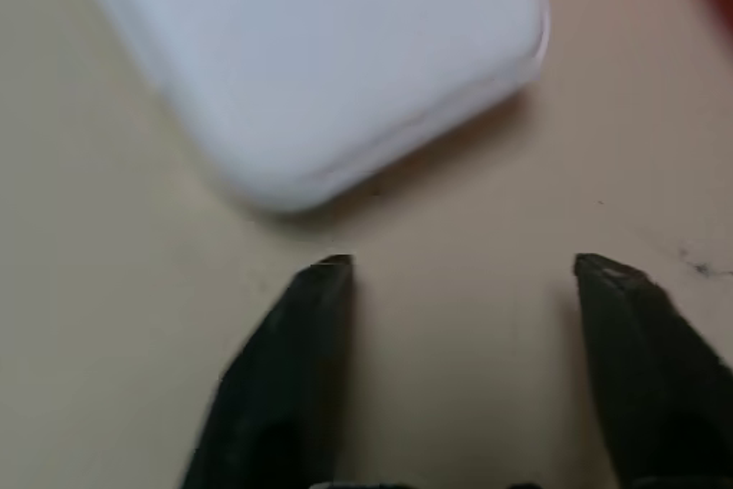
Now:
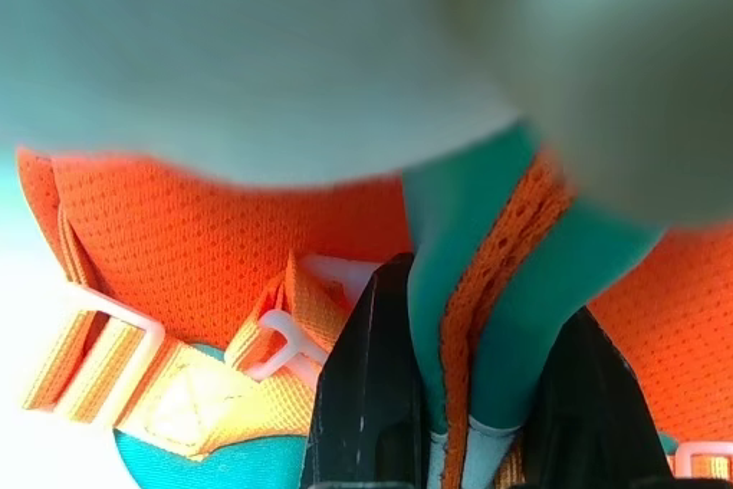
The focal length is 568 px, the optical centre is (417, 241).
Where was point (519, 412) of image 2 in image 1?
moved
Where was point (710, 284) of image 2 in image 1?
out of view
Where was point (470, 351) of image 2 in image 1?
moved
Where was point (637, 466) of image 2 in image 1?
on the gripper
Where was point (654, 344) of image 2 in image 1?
out of view
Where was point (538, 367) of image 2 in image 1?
moved
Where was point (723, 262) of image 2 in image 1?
out of view
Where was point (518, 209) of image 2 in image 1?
out of view
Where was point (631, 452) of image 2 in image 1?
on the gripper
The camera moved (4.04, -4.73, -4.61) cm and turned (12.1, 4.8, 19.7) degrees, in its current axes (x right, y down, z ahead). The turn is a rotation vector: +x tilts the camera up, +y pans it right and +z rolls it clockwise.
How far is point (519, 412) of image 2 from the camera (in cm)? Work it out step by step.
In image 1: it moved, so can't triangulate
Depth by eye ≈ 8.9 cm
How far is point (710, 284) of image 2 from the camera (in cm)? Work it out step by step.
In image 1: out of view, so can't triangulate
Depth by eye ≈ 11.4 cm
